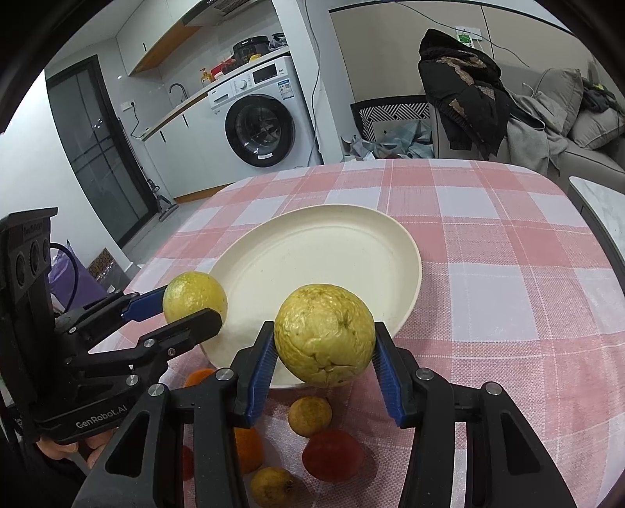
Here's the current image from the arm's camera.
(1) From the camera, how far is the wrinkled yellow fruit at column 324, row 330? Report lengths in centimeters.
Solution: 9.1 centimeters
(2) Set the gripper width for the wrinkled yellow fruit at column 324, row 330: how wide is it? Report lengths in centimeters.
Solution: 4.3 centimeters
(3) Is the small tan round fruit at column 309, row 413 or is the cream plate at column 359, row 249 the farther one from the camera?
Solution: the cream plate
(4) What distance is the red fruit at column 333, row 455 from the camera at? Report lengths in centimeters.
Solution: 8.8 centimeters
(5) Between the red fruit at column 333, row 455 and the wrinkled yellow fruit at column 324, row 330, how far is it? Report lengths in centimeters.
Solution: 6.5 centimeters
